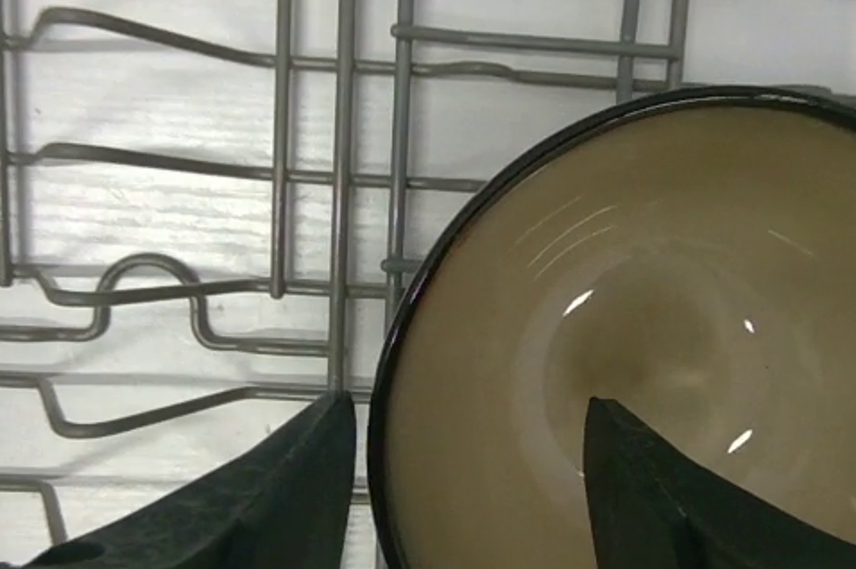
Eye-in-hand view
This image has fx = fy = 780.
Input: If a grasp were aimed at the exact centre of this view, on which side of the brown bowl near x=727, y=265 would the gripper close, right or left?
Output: Left.
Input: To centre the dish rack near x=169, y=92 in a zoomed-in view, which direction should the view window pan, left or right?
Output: Left.
